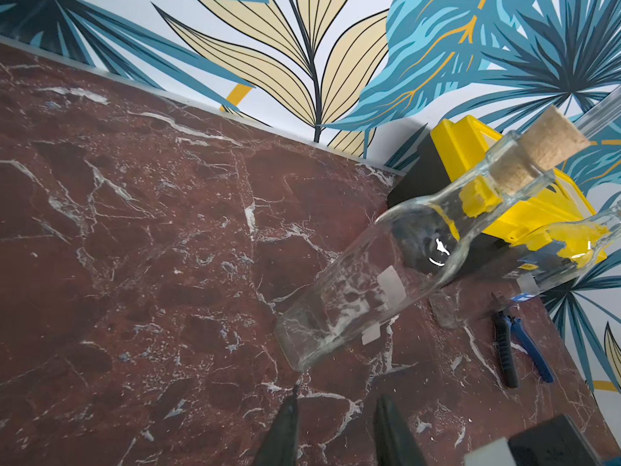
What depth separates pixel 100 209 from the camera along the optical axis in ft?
0.979

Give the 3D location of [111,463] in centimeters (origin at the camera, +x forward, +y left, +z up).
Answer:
(21.2, 13.3, -14.6)

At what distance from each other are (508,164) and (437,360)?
0.331 metres

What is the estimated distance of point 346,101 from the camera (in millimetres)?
501

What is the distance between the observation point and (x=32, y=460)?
199 mm

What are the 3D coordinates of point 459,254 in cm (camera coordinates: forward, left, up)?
(16.3, -8.6, -1.2)

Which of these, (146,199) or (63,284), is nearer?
(63,284)

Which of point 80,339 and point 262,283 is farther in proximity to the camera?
point 262,283

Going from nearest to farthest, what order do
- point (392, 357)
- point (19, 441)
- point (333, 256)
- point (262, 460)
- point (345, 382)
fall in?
point (262, 460), point (19, 441), point (345, 382), point (392, 357), point (333, 256)

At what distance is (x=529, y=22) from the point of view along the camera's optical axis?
439 mm

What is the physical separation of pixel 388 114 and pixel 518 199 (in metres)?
0.438

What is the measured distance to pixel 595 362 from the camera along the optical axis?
0.550 metres

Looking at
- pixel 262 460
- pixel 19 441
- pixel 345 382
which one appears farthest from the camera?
pixel 345 382

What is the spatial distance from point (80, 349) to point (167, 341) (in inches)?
2.26

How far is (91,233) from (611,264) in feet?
2.784

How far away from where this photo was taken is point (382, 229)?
0.181 metres

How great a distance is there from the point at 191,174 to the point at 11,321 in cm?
19.7

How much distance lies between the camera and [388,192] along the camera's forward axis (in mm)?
549

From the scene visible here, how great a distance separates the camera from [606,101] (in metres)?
0.573

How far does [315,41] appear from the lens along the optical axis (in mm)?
420

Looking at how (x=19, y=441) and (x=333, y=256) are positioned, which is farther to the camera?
(x=333, y=256)

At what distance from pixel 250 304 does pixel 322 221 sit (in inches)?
6.36

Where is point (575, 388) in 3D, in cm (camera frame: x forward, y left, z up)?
(50.4, -49.2, -27.0)
